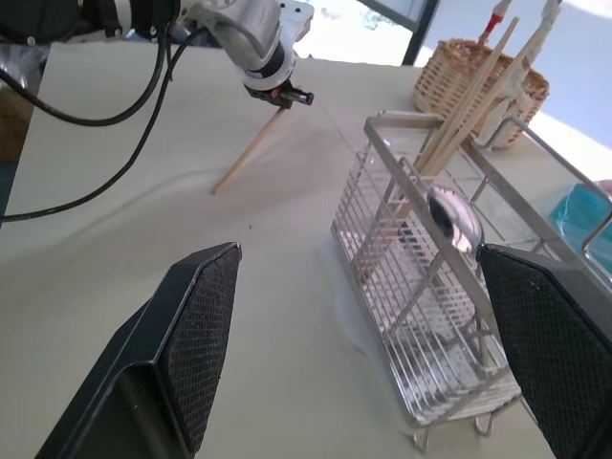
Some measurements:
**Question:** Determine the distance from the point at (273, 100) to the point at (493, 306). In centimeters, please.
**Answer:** 36 cm.

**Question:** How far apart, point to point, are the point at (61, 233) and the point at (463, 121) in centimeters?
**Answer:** 35 cm.

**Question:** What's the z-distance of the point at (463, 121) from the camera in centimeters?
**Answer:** 29 cm.

